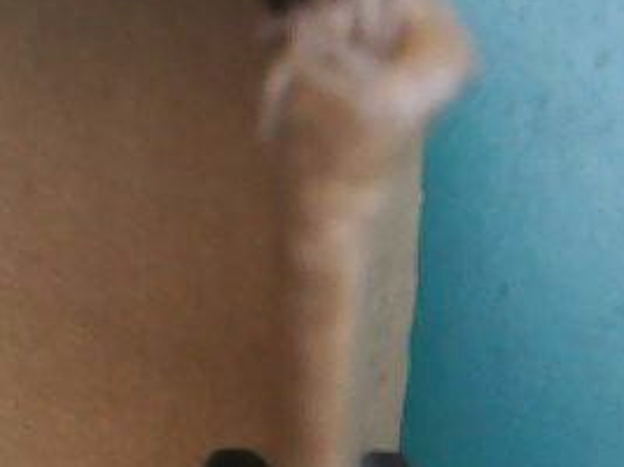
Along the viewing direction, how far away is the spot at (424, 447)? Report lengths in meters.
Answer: 0.225
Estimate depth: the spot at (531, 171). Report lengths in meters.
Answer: 0.225
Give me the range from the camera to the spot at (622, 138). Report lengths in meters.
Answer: 0.223
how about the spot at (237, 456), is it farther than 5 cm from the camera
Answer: Yes
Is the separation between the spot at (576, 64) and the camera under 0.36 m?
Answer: Yes
